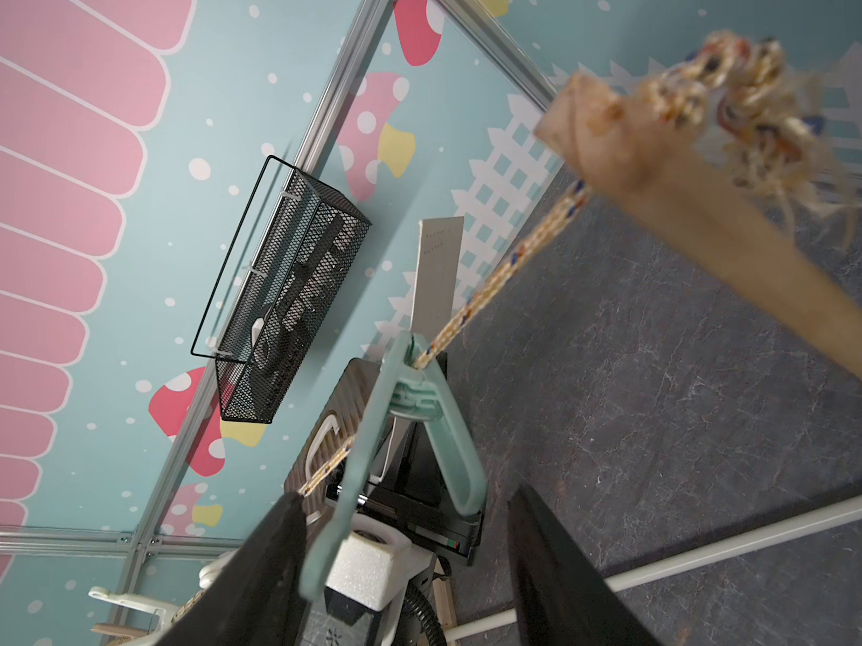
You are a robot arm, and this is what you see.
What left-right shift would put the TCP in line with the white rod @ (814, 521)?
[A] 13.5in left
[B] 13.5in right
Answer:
[B] 13.5in right
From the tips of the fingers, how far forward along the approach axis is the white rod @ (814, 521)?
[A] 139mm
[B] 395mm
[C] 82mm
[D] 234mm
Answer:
[A] 139mm
